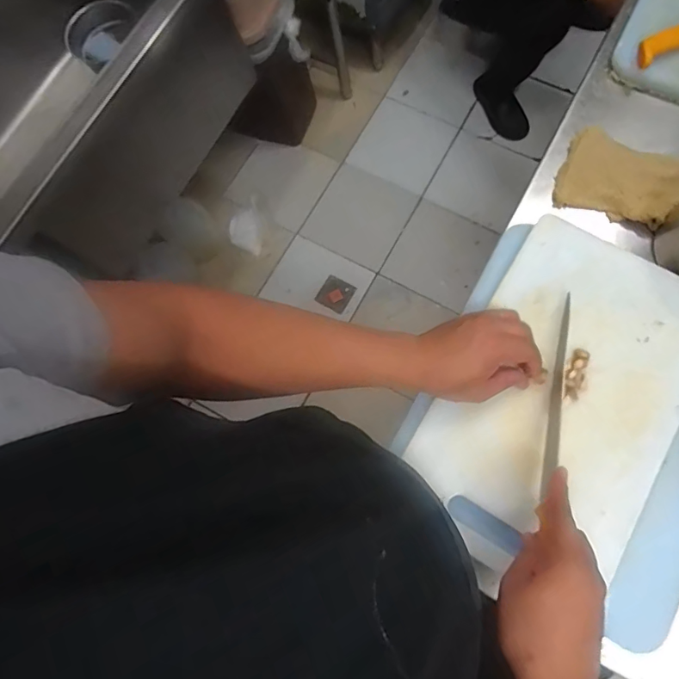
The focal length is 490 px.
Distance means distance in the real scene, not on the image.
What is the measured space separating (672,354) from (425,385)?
29.9 centimetres

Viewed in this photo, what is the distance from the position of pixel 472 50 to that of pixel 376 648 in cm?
190.6

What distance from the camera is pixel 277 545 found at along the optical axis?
9.67 inches

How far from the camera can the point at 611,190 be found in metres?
0.60

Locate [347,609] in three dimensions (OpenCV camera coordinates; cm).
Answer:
(0.7, 13.4, 26.0)

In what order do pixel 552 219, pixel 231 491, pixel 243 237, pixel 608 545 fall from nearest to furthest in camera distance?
pixel 231 491, pixel 608 545, pixel 552 219, pixel 243 237

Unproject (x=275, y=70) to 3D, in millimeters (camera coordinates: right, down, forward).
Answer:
(-184, -813, 1447)

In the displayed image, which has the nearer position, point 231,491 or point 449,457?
point 231,491

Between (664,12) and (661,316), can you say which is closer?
(661,316)

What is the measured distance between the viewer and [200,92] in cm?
106.8

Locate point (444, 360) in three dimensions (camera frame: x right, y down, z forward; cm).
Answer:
(11.1, 2.0, 49.8)

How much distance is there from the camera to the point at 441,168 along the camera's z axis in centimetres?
168.4

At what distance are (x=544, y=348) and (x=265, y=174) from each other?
131.6 centimetres

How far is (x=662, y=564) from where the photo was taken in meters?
0.50

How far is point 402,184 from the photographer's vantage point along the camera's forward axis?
5.503ft

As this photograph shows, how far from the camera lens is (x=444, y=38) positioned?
64.33 inches

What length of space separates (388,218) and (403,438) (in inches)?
50.07

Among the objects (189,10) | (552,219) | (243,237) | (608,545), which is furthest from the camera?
(243,237)

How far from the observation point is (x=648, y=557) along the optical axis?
50.9 cm

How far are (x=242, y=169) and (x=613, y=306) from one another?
4.577 ft

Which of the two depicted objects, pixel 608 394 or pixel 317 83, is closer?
pixel 608 394

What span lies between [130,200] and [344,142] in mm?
810

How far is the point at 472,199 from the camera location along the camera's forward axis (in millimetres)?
1694
